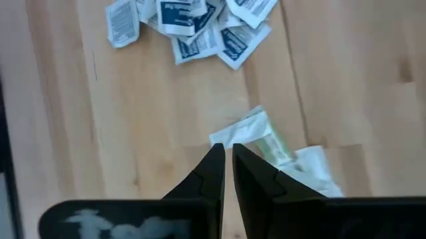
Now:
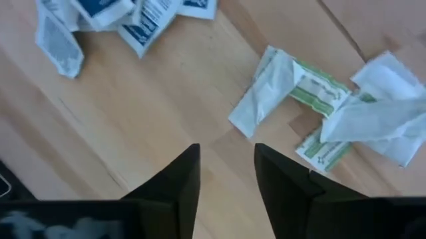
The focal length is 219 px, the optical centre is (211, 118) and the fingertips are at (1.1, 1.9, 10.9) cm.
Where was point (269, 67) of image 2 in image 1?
[252, 117]
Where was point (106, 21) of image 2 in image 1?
[169, 31]
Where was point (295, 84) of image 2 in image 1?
[262, 136]
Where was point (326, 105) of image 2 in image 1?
[273, 159]
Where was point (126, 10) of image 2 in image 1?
[188, 34]
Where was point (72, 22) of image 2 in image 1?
[146, 17]
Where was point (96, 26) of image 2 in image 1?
[161, 29]
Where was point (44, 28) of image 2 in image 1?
[120, 6]
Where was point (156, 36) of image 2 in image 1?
[195, 58]
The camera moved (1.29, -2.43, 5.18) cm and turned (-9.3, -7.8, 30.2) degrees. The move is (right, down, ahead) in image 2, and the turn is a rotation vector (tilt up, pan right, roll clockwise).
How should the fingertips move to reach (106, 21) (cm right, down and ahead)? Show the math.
Match in image 1: (169, 31)
Lens distortion: small
Corrected for the turn = (169, 31) rotated by (9.3, 7.8, -30.2) degrees = (148, 20)
Shift in x = 148 - 106 = 42 px
Pixels from centre = 148 - 211 = -63 px
Depth = (focal length · move right - pixels from centre · move ahead) / shift = (219 · 1.29 - (-63) · 5.18) / 42 = (282.51 - (-326.34)) / 42 = 608.85 / 42 = 14.5 cm
Right of the camera ≈ -7.1 cm
Down from the camera ≈ -6.5 cm
From the fingertips = (right, down, depth) - fingertips = (-7.1, -6.5, 14.5) - (1.1, 1.9, 10.9) = (-8.2, -8.4, 3.6) cm
Between the fingers? no
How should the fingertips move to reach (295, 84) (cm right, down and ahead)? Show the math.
Match in image 1: (262, 136)
Lens distortion: small
Corrected for the turn = (262, 136) rotated by (9.3, 7.8, -30.2) degrees = (287, 64)
Shift in y = 64 - 84 = -20 px
Pixels from centre = 64 - 118 = -54 px
Depth = (focal length · move down - pixels from centre · move ahead) / shift = (219 · (-2.43) - (-54) · 5.18) / (-20) = (-532.17 - (-279.72)) / (-20) = -252.45 / (-20) = 12.6 cm
Right of the camera = (x - centre x) · depth / focal length = (295 - 211) · 12.6 / 219 = 4.8 cm
Down from the camera = (y - centre y) · depth / focal length = (84 - 118) · 12.6 / 219 = -2.0 cm
From the fingertips = (right, down, depth) - fingertips = (4.8, -2.0, 12.6) - (1.1, 1.9, 10.9) = (3.7, -3.9, 1.7) cm
Between the fingers? no
